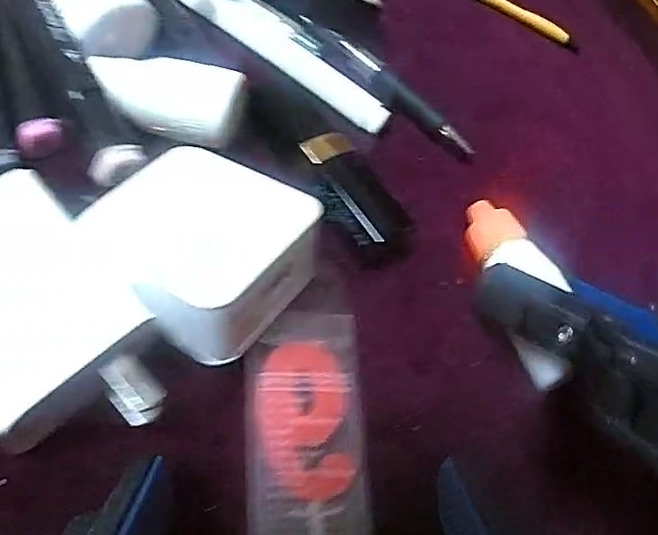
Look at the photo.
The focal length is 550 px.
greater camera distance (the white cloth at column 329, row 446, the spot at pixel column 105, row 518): No white cloth in this image.
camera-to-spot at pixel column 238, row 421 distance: 5.5 in.
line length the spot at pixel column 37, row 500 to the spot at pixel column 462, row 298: 5.7 in.
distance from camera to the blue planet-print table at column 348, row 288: Not in this picture.
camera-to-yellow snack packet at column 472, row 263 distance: Yellow snack packet not found.
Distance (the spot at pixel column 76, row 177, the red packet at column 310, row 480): 4.5 in.
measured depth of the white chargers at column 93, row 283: 4.6 in.
